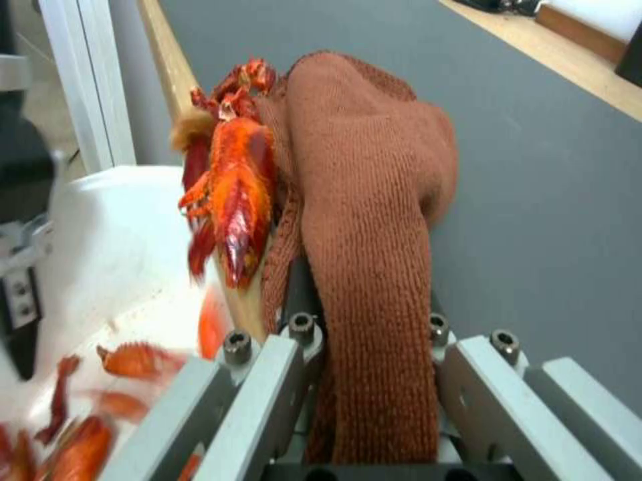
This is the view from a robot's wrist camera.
The distance from the camera to the spot at 1,167 is 18.6 centimetres.
The 3D distance between the spot at 36,183 and the spot at 2,164 comes to 1.7 centimetres.
The segment joining the spot at 41,152 and the spot at 1,167 has a length of 2.1 centimetres.
The spot at 41,152 sits 20.4 centimetres from the camera.
The distance between the camera and the spot at 2,164 comes out to 18.6 centimetres.
